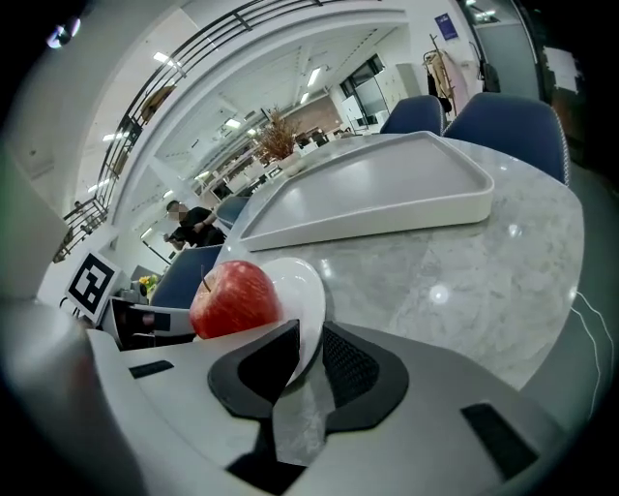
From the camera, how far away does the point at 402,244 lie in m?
0.128

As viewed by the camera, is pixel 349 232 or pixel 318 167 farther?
pixel 318 167

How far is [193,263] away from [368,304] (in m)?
0.511

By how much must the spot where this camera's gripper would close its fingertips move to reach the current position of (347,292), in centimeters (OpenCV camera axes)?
(4.1, -1.4, 2.3)

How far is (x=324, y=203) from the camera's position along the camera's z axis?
23.8 cm

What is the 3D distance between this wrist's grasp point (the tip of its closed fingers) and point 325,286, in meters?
0.048

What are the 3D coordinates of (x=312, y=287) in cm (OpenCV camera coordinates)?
(0.2, 3.5, 13.8)

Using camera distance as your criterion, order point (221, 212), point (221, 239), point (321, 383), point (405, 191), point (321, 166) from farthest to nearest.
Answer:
point (221, 239) > point (221, 212) > point (321, 166) > point (405, 191) > point (321, 383)

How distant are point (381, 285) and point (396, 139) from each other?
1.031 ft

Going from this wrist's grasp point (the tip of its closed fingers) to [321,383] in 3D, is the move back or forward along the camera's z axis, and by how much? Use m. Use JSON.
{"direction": "back", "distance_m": 0.020}

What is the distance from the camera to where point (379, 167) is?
224 mm

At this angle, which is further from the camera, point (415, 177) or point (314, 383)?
point (415, 177)

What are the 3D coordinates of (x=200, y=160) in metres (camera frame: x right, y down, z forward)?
(-1.813, -1.485, 1.840)

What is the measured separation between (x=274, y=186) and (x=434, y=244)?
666 millimetres

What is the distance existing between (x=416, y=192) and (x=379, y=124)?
16.169 ft

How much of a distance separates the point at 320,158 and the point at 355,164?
361 millimetres

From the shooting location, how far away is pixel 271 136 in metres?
0.465

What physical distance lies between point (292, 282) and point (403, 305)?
4.11 inches

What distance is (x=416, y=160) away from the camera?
0.595 feet

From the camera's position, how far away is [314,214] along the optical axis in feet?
0.757

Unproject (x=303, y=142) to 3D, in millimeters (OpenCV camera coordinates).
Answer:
(-253, -3595, 4233)

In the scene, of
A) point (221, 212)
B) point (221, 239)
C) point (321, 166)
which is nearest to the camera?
point (321, 166)

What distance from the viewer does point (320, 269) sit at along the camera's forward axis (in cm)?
16.3

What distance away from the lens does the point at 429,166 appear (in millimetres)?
157

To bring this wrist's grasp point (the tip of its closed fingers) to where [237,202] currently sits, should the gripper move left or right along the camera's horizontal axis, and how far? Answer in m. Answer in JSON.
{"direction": "left", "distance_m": 0.393}

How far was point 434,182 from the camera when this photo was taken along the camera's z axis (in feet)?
0.449
